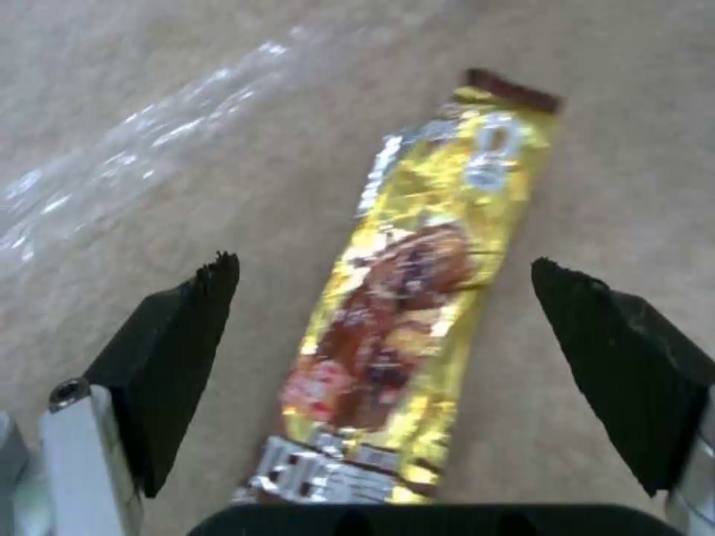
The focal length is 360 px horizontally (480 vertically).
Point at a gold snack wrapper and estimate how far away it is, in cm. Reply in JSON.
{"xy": [371, 393], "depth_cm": 16.5}
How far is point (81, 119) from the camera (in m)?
0.238
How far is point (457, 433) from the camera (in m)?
0.170
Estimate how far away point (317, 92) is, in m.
0.243
